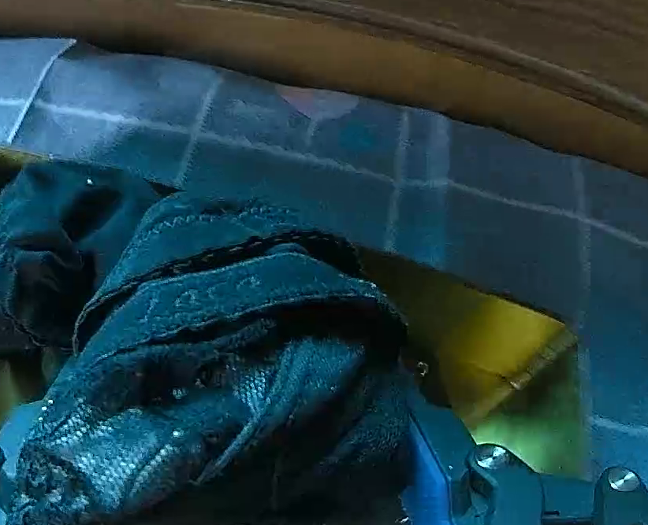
- Which is further into the scene, pixel [184, 386] or pixel [42, 312]?
= pixel [42, 312]
- How far off is pixel [186, 134] from whoever took this picture, in cm? A rough figure will do. Leave out the unit.
= 27
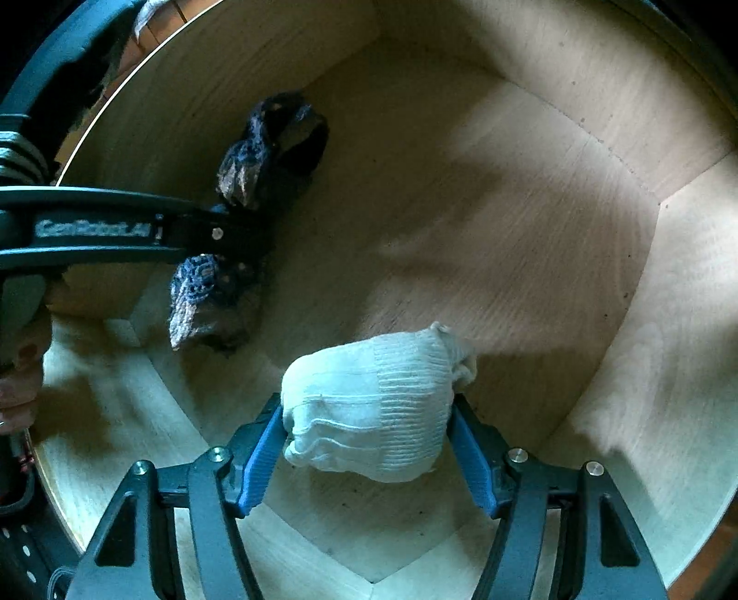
- Which is further into the scene, pixel [171, 214] or pixel [313, 261]?
= pixel [313, 261]
- How far off is pixel [414, 471] from whoever took this picture, in cm? A rough figure will do. Leave out the unit.
= 11
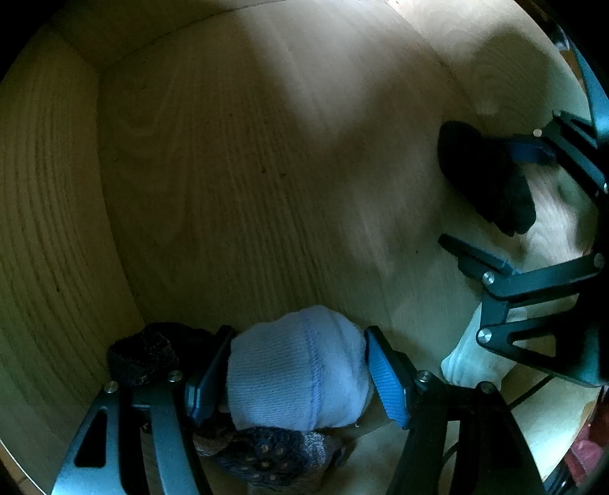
- Which is further into the scene, pixel [408, 387] or pixel [319, 337]?
= pixel [319, 337]
- How far off is pixel [256, 339] from whoever took this picture, in cm? A rough figure will do. Leave out the unit.
= 10
